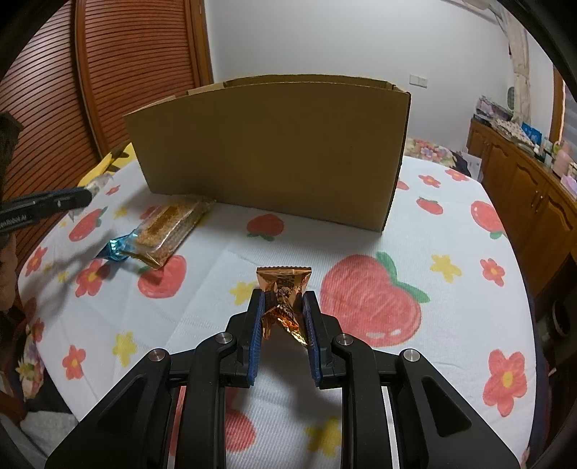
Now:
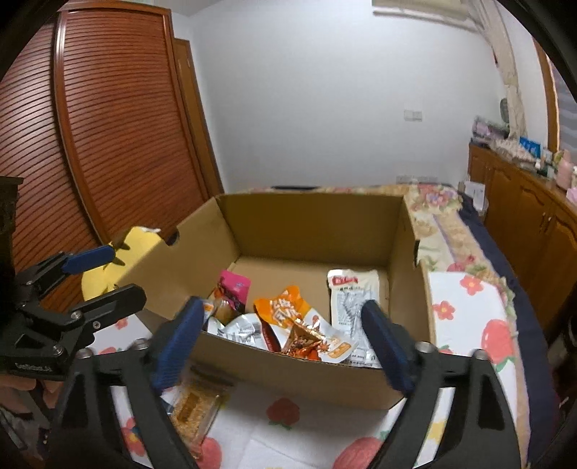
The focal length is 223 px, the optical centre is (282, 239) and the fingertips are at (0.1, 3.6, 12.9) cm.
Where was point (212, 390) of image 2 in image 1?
[193, 201]
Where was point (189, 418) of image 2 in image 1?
[161, 228]
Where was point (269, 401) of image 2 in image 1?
[252, 217]
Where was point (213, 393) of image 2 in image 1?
[192, 203]
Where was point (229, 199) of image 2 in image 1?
[236, 82]
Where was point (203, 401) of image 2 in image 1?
[181, 212]
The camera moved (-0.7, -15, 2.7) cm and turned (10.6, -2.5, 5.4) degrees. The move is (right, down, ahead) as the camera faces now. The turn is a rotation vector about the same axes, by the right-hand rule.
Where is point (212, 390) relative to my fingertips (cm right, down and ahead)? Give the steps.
Match in image 1: (193, 201)
Lens distortion: too large to triangulate
Estimated depth ≈ 18.8 cm
Right of the camera ≈ -7.4 cm
Down from the camera ≈ 16.1 cm
From the fingertips = (right, down, depth) - fingertips = (-7.4, 16.1, 18.8) - (0.1, 3.6, 12.9) = (-7.5, 12.5, 5.9) cm
If I closed now, would that point be between the fingertips? no
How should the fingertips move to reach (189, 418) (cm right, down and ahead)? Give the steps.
Match in image 1: (161, 228)
Lens distortion: too large to triangulate
Estimated depth ≈ 15.8 cm
Right of the camera ≈ -9.6 cm
Down from the camera ≈ 18.5 cm
From the fingertips = (right, down, depth) - fingertips = (-9.6, 18.5, 15.8) - (0.1, 3.6, 12.9) = (-9.7, 14.9, 2.9) cm
If I closed now, would that point be between the fingertips? no
